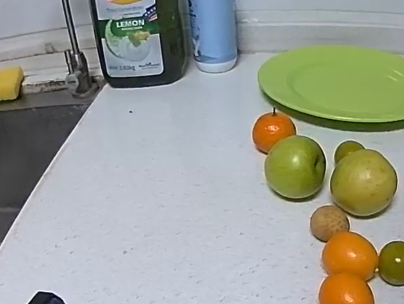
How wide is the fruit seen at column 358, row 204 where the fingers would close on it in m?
0.051 m
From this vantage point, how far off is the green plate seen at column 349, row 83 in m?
0.513 m
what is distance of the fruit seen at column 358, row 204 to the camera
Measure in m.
0.307 m
